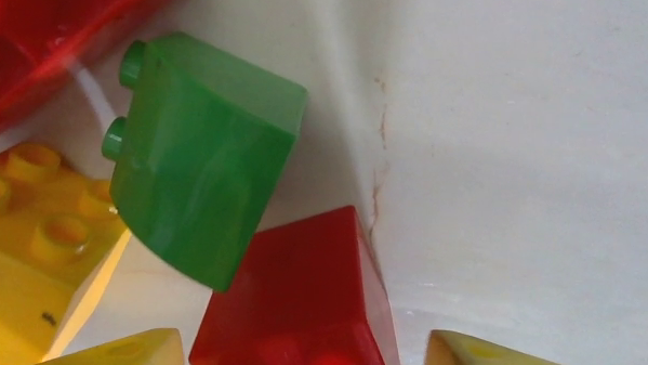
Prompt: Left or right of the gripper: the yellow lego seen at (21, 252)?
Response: Left

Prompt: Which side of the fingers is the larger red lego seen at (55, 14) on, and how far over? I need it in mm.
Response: Left by 39mm

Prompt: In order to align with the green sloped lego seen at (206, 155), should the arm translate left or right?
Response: Left

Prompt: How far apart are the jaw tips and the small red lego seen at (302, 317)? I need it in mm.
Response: Around 28mm

